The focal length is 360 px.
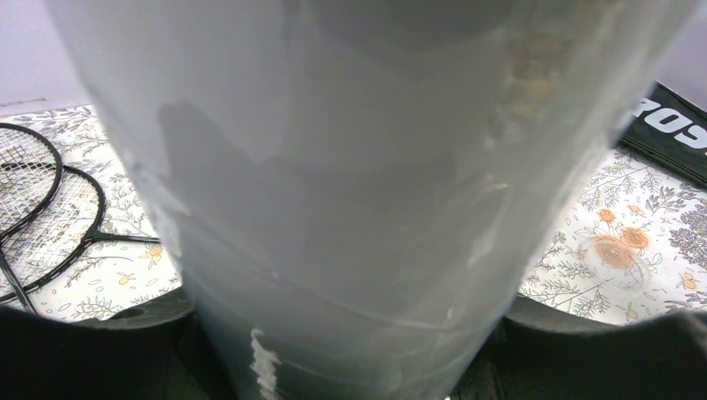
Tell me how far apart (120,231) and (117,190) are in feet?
0.220

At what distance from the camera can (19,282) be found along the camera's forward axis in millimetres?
362

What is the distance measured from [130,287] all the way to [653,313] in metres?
0.542

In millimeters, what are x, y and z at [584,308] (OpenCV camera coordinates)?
(240, 110, 370)

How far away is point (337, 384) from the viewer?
0.069 m

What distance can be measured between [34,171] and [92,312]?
0.240 metres

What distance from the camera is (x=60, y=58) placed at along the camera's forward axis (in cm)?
50.9

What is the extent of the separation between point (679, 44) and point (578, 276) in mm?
553

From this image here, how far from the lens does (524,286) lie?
0.383 metres

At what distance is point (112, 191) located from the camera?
1.453 feet

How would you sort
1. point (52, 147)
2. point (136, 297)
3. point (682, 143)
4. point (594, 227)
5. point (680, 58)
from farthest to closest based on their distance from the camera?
1. point (680, 58)
2. point (682, 143)
3. point (52, 147)
4. point (594, 227)
5. point (136, 297)

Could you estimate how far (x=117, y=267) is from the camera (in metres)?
0.379

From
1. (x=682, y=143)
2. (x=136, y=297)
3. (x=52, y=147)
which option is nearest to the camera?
(x=136, y=297)

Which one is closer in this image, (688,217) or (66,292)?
(66,292)

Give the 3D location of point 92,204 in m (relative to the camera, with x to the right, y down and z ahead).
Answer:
(-0.318, 0.001, 0.428)

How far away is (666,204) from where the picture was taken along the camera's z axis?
46.7 cm

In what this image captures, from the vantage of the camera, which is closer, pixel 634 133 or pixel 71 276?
pixel 71 276

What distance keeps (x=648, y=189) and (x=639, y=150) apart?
0.069 m

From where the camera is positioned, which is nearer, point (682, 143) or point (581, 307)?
point (581, 307)

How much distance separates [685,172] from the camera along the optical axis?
1.619ft

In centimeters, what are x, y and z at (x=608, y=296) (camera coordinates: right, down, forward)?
(27.2, 9.9, 38.1)

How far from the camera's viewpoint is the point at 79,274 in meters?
0.371
